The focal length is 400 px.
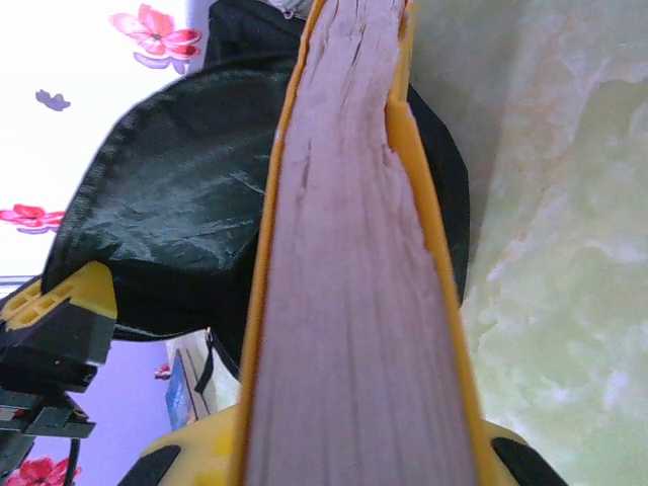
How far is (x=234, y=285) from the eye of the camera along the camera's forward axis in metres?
0.36

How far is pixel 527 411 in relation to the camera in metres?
0.24

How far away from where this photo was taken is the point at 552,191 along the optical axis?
0.764 feet

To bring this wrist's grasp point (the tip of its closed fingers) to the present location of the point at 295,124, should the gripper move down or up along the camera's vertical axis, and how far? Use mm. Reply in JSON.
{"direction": "up", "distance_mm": 60}

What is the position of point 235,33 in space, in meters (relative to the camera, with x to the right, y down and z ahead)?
(-0.089, -0.204, 0.380)

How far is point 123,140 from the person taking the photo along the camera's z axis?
0.22 m

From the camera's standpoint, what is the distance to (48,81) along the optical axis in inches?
20.71

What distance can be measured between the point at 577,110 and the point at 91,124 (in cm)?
63.7

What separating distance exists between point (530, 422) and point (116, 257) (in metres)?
0.29

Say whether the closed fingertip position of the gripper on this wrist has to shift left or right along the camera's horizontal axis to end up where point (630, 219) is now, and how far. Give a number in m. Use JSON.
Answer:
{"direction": "right", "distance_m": 0.156}

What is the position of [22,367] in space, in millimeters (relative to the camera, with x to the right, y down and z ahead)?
(-178, 72, 229)

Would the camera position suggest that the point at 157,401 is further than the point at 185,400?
Yes

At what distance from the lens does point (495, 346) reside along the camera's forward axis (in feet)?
0.85

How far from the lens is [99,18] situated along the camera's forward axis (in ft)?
1.60

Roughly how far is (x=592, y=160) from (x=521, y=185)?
0.04 m

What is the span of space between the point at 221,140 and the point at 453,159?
15.2 cm

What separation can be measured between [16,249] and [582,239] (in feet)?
3.04

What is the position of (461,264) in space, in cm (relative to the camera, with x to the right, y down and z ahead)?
(8.9, 1.4, 26.2)

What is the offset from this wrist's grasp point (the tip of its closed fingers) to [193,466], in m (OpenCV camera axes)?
(-0.022, -0.003, -0.034)

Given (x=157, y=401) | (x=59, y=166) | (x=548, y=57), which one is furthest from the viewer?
(x=157, y=401)

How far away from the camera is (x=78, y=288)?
247mm

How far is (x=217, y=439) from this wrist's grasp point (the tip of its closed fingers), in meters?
0.03

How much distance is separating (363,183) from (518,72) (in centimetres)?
23.4

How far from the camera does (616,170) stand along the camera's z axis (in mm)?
207

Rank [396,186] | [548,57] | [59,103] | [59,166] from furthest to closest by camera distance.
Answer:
[59,166] → [59,103] → [548,57] → [396,186]

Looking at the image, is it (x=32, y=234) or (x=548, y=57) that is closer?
(x=548, y=57)

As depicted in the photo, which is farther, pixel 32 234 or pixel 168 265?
pixel 32 234
